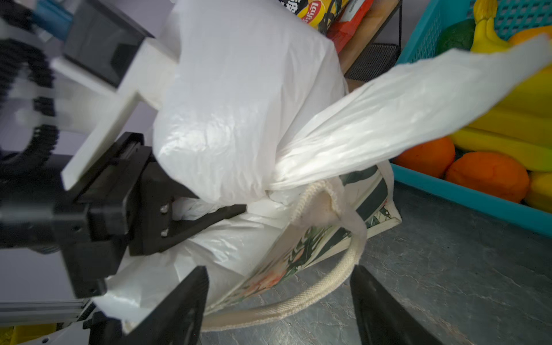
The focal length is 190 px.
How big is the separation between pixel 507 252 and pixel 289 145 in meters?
0.319

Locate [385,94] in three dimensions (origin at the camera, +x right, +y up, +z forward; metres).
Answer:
(0.039, 0.024, 0.071)

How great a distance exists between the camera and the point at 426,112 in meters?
0.062

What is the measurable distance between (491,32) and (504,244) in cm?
28.9

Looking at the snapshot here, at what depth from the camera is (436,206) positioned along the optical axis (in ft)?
0.925

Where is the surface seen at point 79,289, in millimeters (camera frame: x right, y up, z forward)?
(-113, -66, 110)

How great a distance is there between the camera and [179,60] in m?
0.094

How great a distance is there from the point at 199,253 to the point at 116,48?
0.419 ft

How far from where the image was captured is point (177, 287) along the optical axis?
0.075m

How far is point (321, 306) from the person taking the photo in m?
0.294

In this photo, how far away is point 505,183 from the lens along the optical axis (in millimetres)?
214

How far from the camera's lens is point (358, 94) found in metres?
0.077

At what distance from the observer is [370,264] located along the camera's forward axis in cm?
28.7

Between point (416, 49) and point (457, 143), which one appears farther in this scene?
point (416, 49)

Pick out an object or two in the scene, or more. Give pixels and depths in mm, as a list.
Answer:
- free handle (403,113): 67 mm

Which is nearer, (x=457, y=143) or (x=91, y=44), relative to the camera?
(x=91, y=44)

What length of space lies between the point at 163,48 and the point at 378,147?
108 mm
